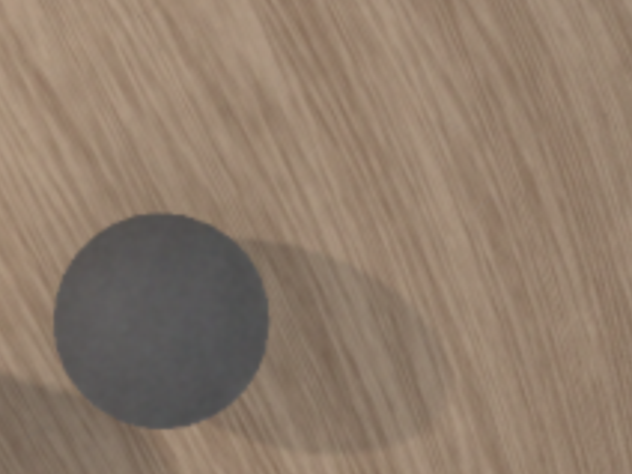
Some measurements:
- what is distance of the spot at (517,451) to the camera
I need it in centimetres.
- About 32.0 centimetres
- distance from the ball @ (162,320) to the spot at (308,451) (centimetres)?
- About 11.1 centimetres
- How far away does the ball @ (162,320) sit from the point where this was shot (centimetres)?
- About 20.7 centimetres
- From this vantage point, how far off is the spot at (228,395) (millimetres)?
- About 225 millimetres
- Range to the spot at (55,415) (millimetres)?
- About 264 millimetres
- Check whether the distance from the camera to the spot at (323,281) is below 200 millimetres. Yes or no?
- No
